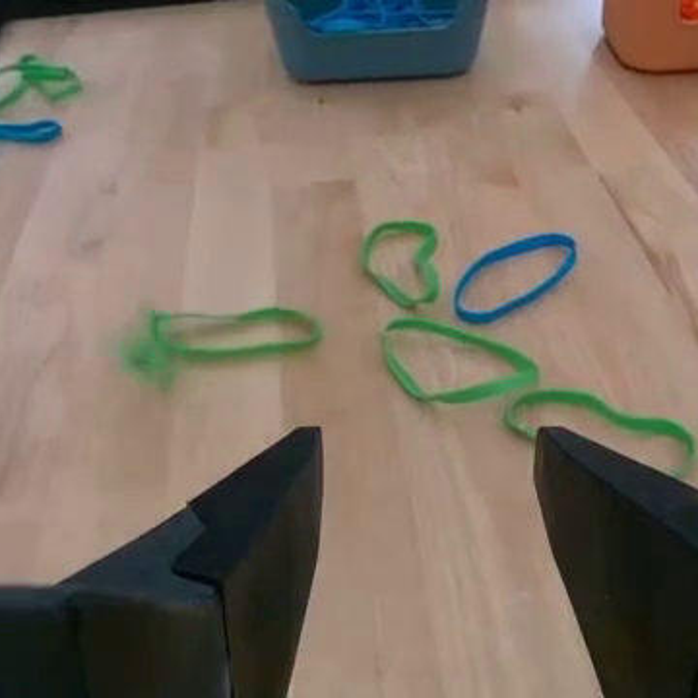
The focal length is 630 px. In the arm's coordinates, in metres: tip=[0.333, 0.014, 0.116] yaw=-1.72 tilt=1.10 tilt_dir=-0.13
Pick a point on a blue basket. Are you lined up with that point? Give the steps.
Blue basket: at (421, 51)
Where the gripper would land if lowered straight down: (430, 677)
Error right in the picture ≈ 0.015 m
Error up in the picture ≈ 0.372 m
Picture right, in the arm's axes = (cos(yaw), sin(yaw)) = (cos(-1.72), sin(-1.72)) = (-0.149, -0.989)
Picture up, in the arm's axes = (-sin(yaw), cos(yaw)) = (0.989, -0.149)
Move = error right · picture right + error up · picture up = 0.015 · (-0.149, -0.989) + 0.372 · (0.989, -0.149) = (0.366, -0.070) m
New position = tip + move = (0.333, 0.014) + (0.366, -0.070) = (0.699, -0.056) m
Distance to move = √(0.366² + (-0.070)²) = 0.373 m
Lined up (within 0.02 m)? 0.373 ≥ 0.02, so no
